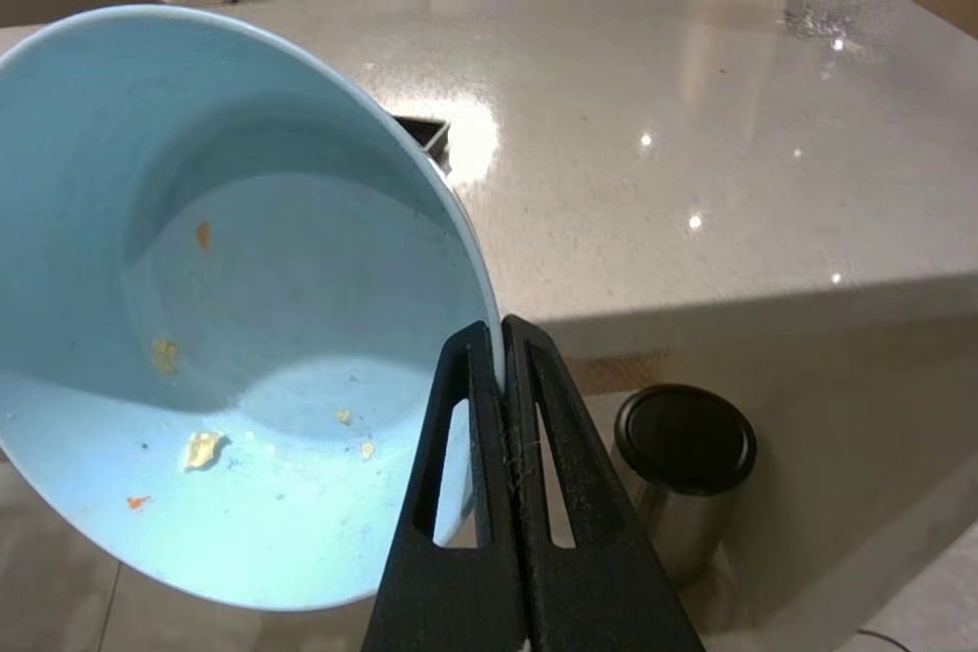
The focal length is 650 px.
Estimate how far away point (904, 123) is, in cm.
51.5
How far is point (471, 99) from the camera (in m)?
0.576
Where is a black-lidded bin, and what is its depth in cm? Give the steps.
Pixel: (682, 434)
Opposite edges: (655, 387), (723, 532)
Size in the image = √((723 - 655)² + (532 - 387)²) = 160 px
True size ≈ 24.5 cm
Depth = focal length × true size / size in the image = 650 × 24.5 / 160 = 99.5 cm
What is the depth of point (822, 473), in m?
0.835
